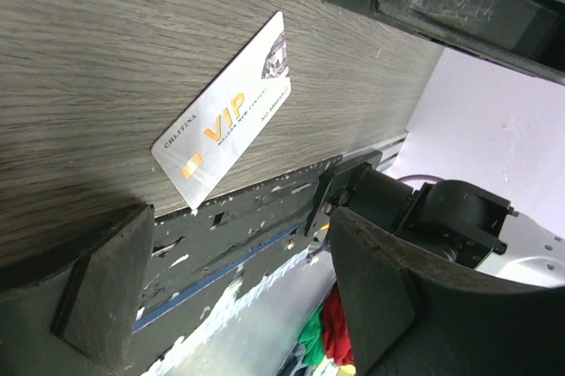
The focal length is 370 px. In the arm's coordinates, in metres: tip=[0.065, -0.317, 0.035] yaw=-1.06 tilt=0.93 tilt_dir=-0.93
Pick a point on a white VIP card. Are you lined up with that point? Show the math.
White VIP card: pixel (200, 147)
Spot straight below the gripper: (184, 183)
Gap right in the picture: about 0.011 m
Gap up in the picture: about 0.013 m
Picture right, in the arm's axes = (cos(yaw), sin(yaw)) = (cos(-1.06), sin(-1.06)) = (0.489, -0.872)
Picture up, in the arm's axes = (-sin(yaw), cos(yaw)) = (0.872, 0.489)
Move = gap right * picture right + gap up * picture up = 0.011 * (0.489, -0.872) + 0.013 * (0.872, 0.489) = (0.017, -0.003) m
Target = tip + move = (0.065, -0.317) + (0.017, -0.003) = (0.082, -0.320) m
Distance to move = sqrt(0.017^2 + (-0.003)^2) = 0.017 m
Lined up (within 0.02 m)? 0.017 < 0.02, so yes
